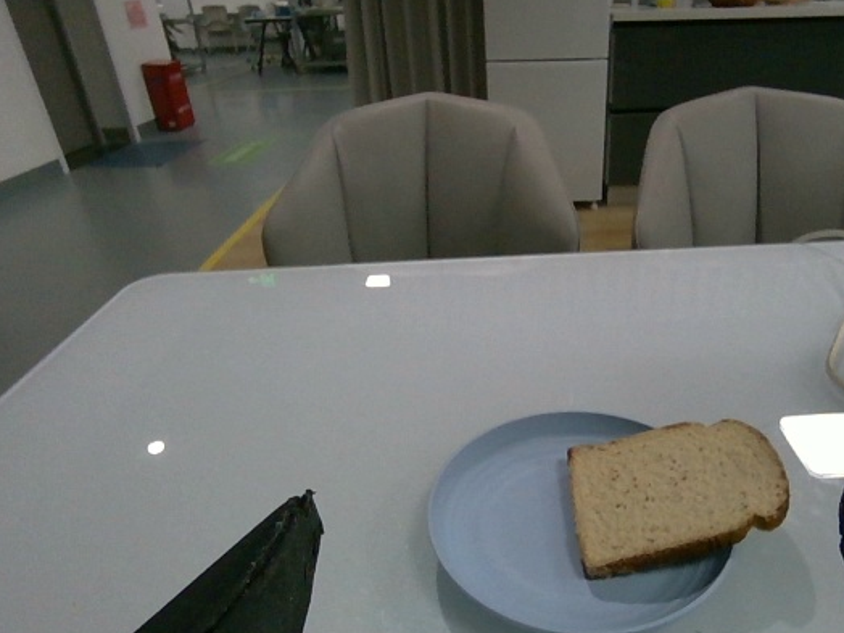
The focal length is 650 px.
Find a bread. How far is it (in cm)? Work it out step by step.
Location: (666, 495)
Edge pixels: (575, 516), (783, 469)
Size in the image = √((783 - 575)² + (516 - 469)²) = 213 px
Real size ≈ 13.3 cm
Distance = focal length × real size / size in the image = 650 × 13.3 / 213 = 40.6 cm
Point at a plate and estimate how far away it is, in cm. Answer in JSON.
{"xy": [500, 514], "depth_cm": 44.2}
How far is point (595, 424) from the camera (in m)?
0.495
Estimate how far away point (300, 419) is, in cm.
55.9
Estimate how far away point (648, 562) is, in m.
0.378
